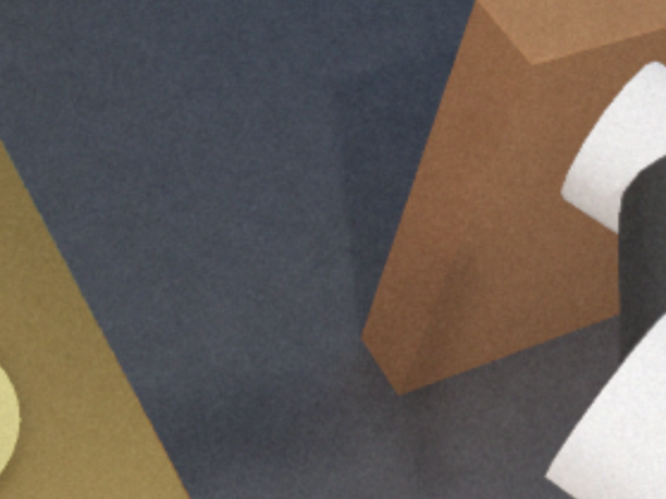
Could you estimate how far pixel column 287, row 48 is from the camera? (Unit: metres) Round it. Number only.
2.6

Tell me the distance from the viewpoint to pixel column 60, row 268. (Unit: metres) Round it. Number only.
1.0

Pixel column 165, row 1 — depth? (Unit: metres) Round it. Number only.
2.6

how far away is pixel column 53, row 41 from the camera in this shot
(Unit: metres) Round it. Number only.
2.5

How far back from the lens is pixel column 590, row 115? (Unit: metres) Round it. Number only.
1.7

